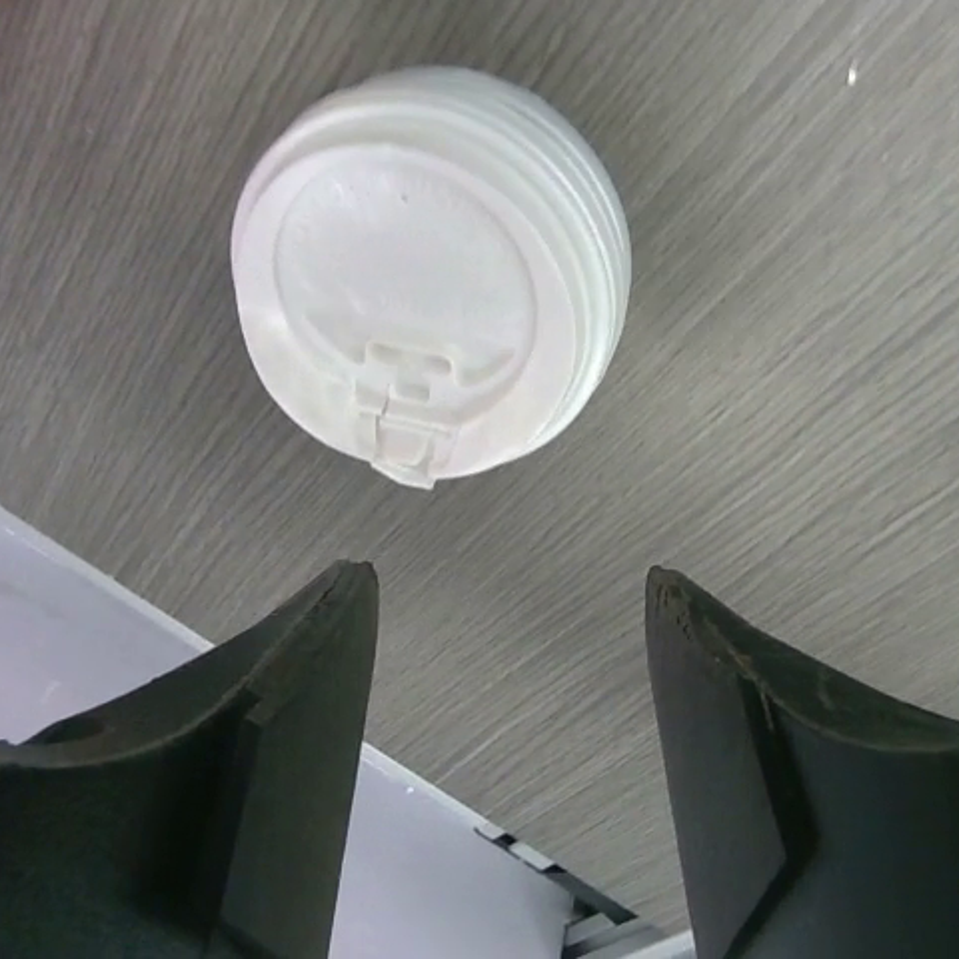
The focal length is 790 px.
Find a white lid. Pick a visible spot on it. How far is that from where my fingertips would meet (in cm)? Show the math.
Where the fingertips would meet: at (509, 580), depth ~ 14.9 cm
White lid: at (430, 230), depth ~ 15.9 cm
Ahead = object depth - fingertip depth = 15.9 - 14.9 = 1.0 cm
Right of the fingertips ~ -1.6 cm
Down from the fingertips ~ -7.0 cm
Total distance = sqrt(ahead**2 + right**2 + down**2) = sqrt(1.0**2 + (-1.6)**2 + (-7.0)**2) = 7.2 cm
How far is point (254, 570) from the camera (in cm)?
26.8
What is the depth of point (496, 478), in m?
0.232
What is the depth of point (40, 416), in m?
0.247
